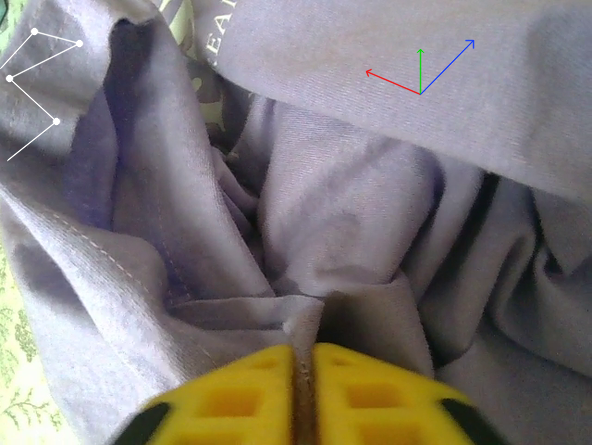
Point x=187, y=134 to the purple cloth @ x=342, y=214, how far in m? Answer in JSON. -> {"result_m": 0.057}
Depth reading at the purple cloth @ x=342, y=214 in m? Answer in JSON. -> {"result_m": 0.102}
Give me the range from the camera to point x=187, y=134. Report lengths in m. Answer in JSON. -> {"result_m": 0.117}
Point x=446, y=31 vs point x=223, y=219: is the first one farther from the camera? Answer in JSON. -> {"result": false}
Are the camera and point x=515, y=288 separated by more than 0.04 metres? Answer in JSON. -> {"result": true}
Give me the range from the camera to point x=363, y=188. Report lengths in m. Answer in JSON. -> {"result_m": 0.100}
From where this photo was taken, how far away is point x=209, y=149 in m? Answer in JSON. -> {"result_m": 0.117}
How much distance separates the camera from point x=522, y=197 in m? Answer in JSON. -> {"result_m": 0.082}
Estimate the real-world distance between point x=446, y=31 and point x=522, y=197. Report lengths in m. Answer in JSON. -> {"result_m": 0.040}
